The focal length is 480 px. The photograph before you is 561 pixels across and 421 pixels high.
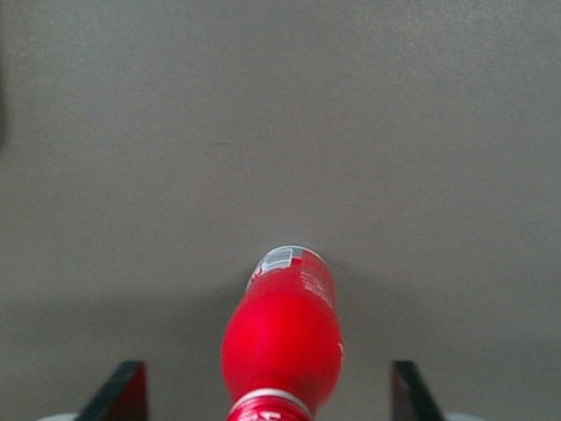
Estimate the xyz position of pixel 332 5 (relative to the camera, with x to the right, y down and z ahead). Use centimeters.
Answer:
(3.1, -12.2, 28.4)

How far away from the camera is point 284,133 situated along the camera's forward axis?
0.962 ft

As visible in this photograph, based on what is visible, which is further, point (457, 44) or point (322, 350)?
point (457, 44)

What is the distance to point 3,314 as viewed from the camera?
31.2 cm

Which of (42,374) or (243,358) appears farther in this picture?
(42,374)

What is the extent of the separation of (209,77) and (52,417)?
0.244 m

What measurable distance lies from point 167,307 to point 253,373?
0.529 ft

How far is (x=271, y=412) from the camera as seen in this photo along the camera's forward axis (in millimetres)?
133

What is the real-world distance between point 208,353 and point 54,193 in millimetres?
140

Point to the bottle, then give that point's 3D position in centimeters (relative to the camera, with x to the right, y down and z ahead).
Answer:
(279, 342), at (0.0, 4.6, 16.9)

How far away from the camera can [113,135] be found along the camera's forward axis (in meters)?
0.297

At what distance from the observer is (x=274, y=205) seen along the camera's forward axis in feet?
0.979

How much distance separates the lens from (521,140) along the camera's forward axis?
0.948 ft

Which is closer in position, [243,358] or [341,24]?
[243,358]

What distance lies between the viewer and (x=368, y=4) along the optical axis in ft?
0.928

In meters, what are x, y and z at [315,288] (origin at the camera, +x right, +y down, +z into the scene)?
(0.016, 0.036, 0.222)

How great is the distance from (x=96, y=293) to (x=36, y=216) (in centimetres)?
6.1

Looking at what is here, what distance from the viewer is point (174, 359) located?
311 mm
